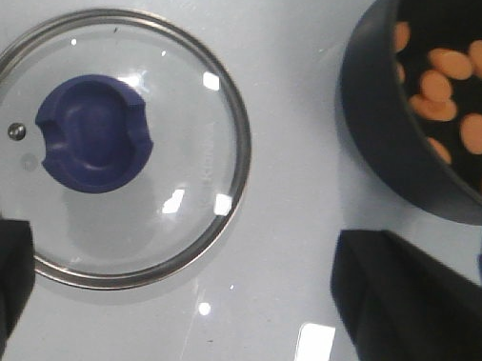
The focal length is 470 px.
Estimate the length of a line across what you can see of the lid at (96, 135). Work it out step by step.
Physical span: about 17.1 cm
Edges: (8, 48), (209, 245)
Apparent span = sqrt((209 - 8)^2 + (245 - 48)^2) = 281 px
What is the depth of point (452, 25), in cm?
29.9
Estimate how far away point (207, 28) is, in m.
0.303
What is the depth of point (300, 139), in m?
0.294
